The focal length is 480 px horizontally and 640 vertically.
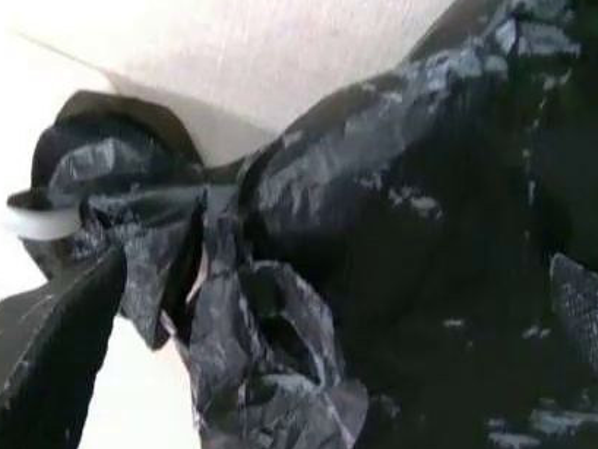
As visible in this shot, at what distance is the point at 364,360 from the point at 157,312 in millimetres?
60

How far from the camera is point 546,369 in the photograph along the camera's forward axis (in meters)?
0.133

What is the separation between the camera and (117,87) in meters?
0.160

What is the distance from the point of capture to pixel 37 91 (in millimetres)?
160

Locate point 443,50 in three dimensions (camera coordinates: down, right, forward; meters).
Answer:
(-0.030, 0.033, 0.109)

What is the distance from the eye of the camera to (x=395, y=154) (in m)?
0.111

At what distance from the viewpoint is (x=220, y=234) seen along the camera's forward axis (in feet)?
0.414

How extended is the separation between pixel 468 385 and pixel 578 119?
0.201ft

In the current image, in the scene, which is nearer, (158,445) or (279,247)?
(279,247)

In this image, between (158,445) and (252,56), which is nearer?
(252,56)

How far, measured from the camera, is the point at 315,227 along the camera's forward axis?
11.8 centimetres

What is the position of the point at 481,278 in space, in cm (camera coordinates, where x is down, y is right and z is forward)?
(1.1, 4.7, 12.3)

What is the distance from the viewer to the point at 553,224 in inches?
4.64

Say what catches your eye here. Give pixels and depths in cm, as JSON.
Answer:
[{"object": "knot", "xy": [132, 209], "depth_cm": 13.5}]

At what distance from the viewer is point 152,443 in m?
0.227

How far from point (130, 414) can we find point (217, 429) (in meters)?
0.095

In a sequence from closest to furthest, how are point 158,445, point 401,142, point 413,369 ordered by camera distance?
1. point 401,142
2. point 413,369
3. point 158,445
